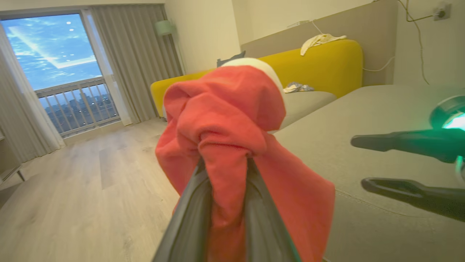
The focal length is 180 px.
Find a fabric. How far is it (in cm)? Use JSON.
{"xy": [141, 52], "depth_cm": 337.5}
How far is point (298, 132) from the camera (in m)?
0.66
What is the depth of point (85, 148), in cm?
240.1
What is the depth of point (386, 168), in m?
0.39
